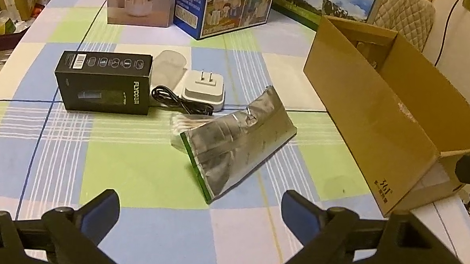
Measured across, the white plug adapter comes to 2.4in.
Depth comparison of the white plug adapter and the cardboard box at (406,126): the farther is the white plug adapter.
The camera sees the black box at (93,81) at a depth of 14.3in.
